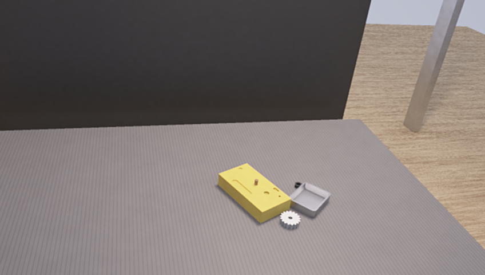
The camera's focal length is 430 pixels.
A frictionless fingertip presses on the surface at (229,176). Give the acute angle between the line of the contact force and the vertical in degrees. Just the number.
0
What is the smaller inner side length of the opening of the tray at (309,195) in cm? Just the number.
7.2
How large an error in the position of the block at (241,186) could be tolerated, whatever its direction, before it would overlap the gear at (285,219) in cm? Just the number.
1.2
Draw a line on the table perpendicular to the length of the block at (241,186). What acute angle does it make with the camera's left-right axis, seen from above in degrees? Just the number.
41
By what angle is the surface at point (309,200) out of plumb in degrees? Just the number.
90
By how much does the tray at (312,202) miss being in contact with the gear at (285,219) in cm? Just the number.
2.7
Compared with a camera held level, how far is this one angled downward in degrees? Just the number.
31
